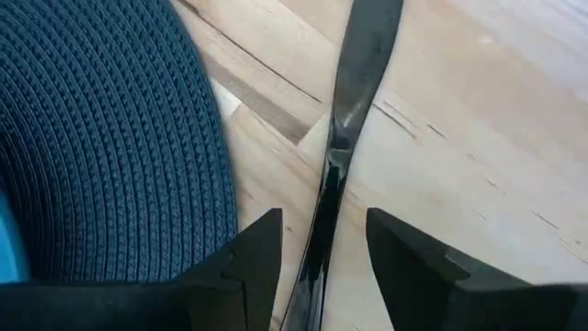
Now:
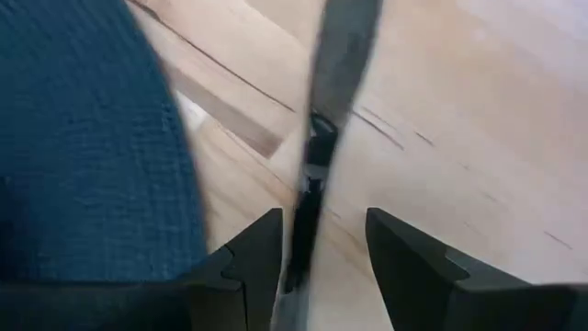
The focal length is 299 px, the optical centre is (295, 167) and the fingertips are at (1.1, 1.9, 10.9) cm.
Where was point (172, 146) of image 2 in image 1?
[207, 130]
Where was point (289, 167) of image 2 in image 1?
[315, 152]
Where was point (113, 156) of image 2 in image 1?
[152, 137]
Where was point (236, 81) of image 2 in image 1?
[269, 73]
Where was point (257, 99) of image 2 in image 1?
[288, 91]
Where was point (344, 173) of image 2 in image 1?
[364, 160]
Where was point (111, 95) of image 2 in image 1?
[152, 81]
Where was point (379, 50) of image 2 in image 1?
[400, 50]
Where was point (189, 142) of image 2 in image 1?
[224, 126]
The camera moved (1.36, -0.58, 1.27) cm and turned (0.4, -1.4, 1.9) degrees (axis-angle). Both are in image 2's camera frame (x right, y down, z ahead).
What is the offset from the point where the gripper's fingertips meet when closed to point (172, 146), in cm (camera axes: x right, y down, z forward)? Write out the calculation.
In image 1: (207, 130)
Lens distortion: small
Corrected for the turn = (207, 130) rotated by (-0.4, 1.4, -1.9) degrees = (214, 135)
Disparity in x = 214 - 172 = 42 px
Pixels from centre = 214 - 295 = -81 px
Depth = (focal length * move right - pixels from centre * move ahead) / disparity = (299 * 1.36 - (-81) * 1.27) / 42 = (406.64 - (-102.87)) / 42 = 509.51 / 42 = 12.1 cm
Right of the camera = (x - centre x) * depth / focal length = (172 - 295) * 12.1 / 299 = -5.0 cm
Down from the camera = (y - centre y) * depth / focal length = (146 - 167) * 12.1 / 299 = -0.8 cm
Offset = (right, down, depth) - fingertips = (-5.0, -0.8, 12.1) - (1.1, 1.9, 10.9) = (-6.1, -2.7, 1.2) cm
If I closed now, would that point be between the fingertips? no
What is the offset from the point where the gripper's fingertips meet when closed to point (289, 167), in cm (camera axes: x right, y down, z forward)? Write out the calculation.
In image 1: (315, 152)
Lens distortion: small
Corrected for the turn = (315, 152) rotated by (-0.4, 1.4, -1.9) degrees = (322, 153)
Disparity in x = 322 - 289 = 33 px
Pixels from centre = 322 - 295 = 27 px
Depth = (focal length * move right - pixels from centre * move ahead) / disparity = (299 * 1.36 - 27 * 1.27) / 33 = (406.64 - 34.29) / 33 = 372.35 / 33 = 11.3 cm
Right of the camera = (x - centre x) * depth / focal length = (289 - 295) * 11.3 / 299 = -0.2 cm
Down from the camera = (y - centre y) * depth / focal length = (167 - 167) * 11.3 / 299 = 0.0 cm
Offset = (right, down, depth) - fingertips = (-0.2, 0.0, 11.3) - (1.1, 1.9, 10.9) = (-1.3, -1.9, 0.4) cm
If I closed now, would that point be between the fingertips? maybe
